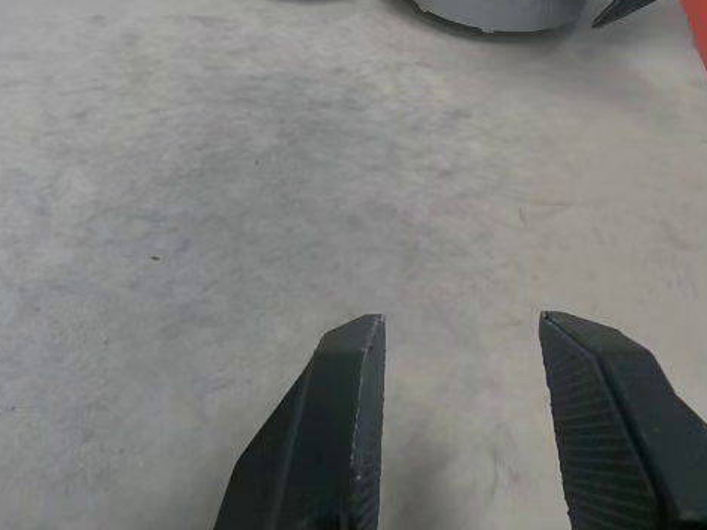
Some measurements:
Find the distance between the point at (464, 425) and the camera.
Around 137 mm.
What's the depth to the point at (566, 295)?
Around 167 mm.
Is the point at (183, 473) out past 210 mm from the camera?
No.
Check whether the distance from the camera to the point at (682, 18) exceeds 400 mm.
No.
Tell me: the point at (695, 201) or the point at (602, 119), which is nearer the camera?
The point at (695, 201).
How far off is the point at (682, 18) from the point at (695, 201)?
Around 168 mm.
